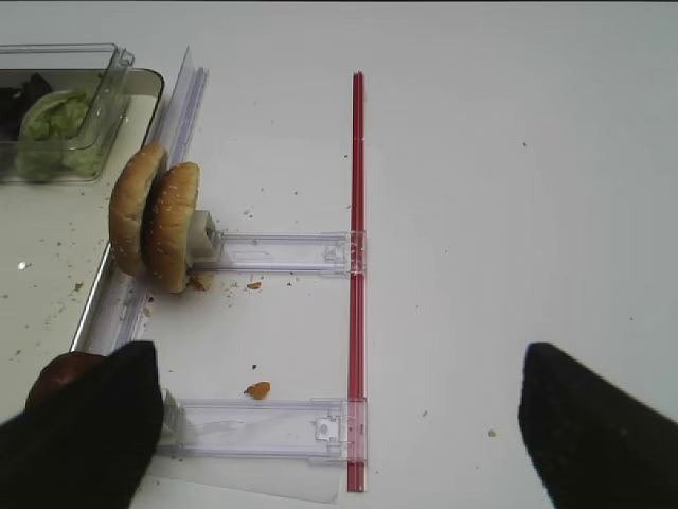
### What distance is the point at (359, 54) from the camera at? Reply in plain English.
I'd say 56.4cm.

### What distance is the point at (46, 252) from the camera at? Reply in plain English.
I'd say 41.1cm.

### What distance is the point at (592, 210) from the camera at? Reply in plain English.
I'd say 43.4cm.

### What distance is the point at (178, 76) from the camera at? Reply in plain English.
I'd say 52.3cm.

### What distance is the point at (642, 161) from the camera at? Reply in plain English.
I'd say 46.6cm.

